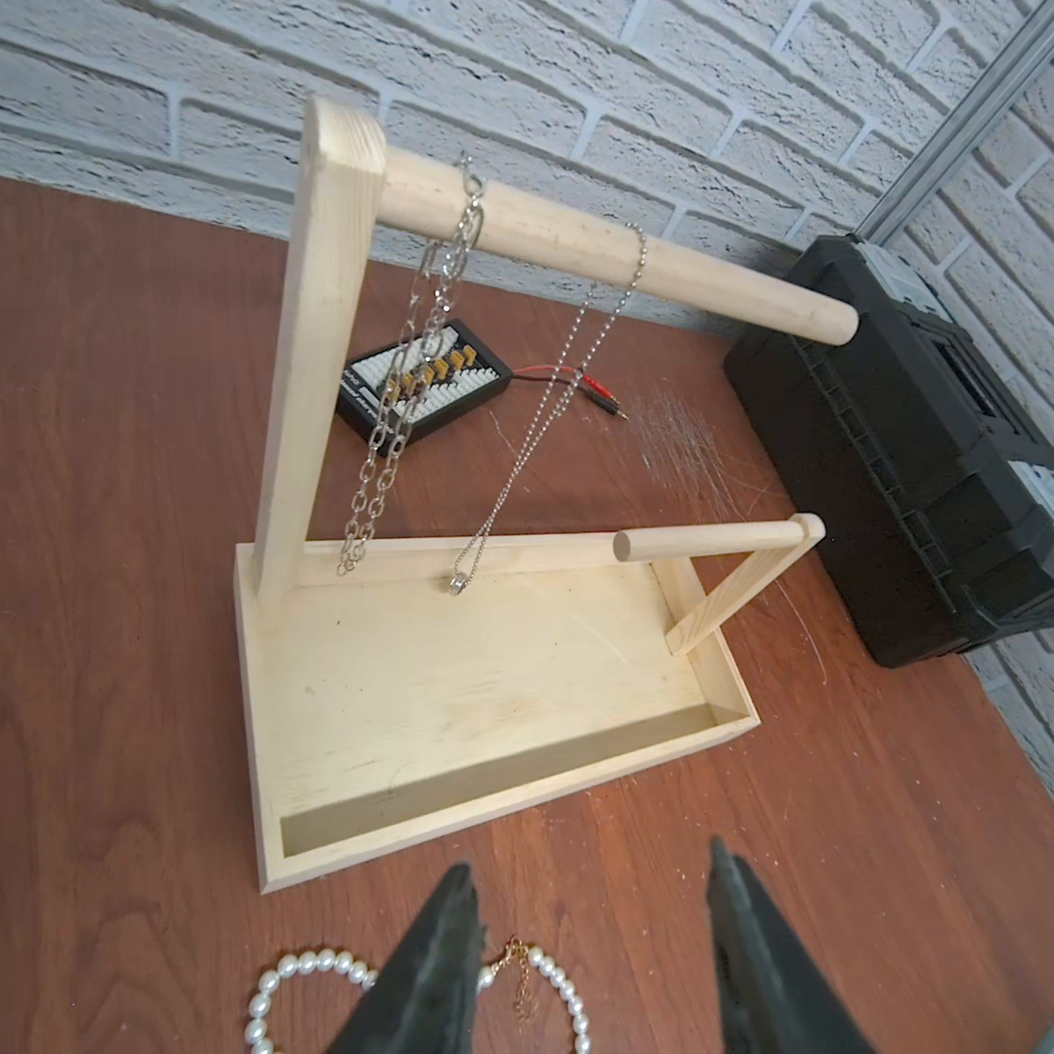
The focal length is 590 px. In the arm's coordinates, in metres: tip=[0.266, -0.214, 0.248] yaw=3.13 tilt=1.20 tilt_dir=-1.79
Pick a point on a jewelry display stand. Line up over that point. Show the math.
Jewelry display stand: at (436, 708)
Where the gripper would land: (345, 987)
Error right in the picture: about 0.018 m
Error up in the picture: about 0.122 m
Picture right, in the arm's axes = (cos(yaw), sin(yaw)) = (cos(3.13), sin(3.13)) = (-1.000, 0.012)
Picture up, in the arm's axes = (-sin(yaw), cos(yaw)) = (-0.012, -1.000)
Move = error right * picture right + error up * picture up = 0.018 * (-1.000, 0.012) + 0.122 * (-0.012, -1.000) = (-0.019, -0.122) m
Goal = tip + move = (0.266, -0.214) + (-0.019, -0.122) = (0.247, -0.336) m
Length of the move = sqrt((-0.019)^2 + (-0.122)^2) = 0.123 m
Lined up to begin with (within 0.02 m)? 0.123 >= 0.02, so no
